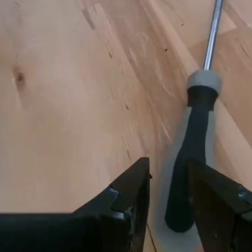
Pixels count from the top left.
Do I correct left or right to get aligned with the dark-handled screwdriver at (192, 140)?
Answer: Right
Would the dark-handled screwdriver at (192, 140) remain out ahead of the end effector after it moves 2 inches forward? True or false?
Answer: False
